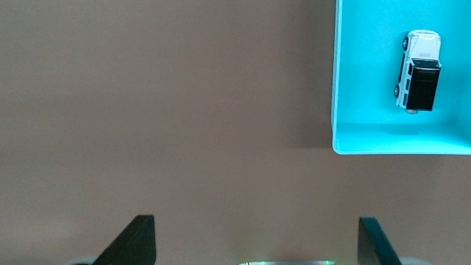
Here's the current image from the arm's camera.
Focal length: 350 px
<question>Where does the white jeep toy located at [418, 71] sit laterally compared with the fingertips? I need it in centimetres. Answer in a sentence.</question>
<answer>Lining my fingers up with the white jeep toy located at [418, 71] takes a sideways move of 22.0 cm right.</answer>
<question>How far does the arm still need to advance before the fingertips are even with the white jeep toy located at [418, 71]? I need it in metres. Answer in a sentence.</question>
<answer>Projected onto the approach axis, the distance from the fingertips to the white jeep toy located at [418, 71] comes to 0.369 m.</answer>
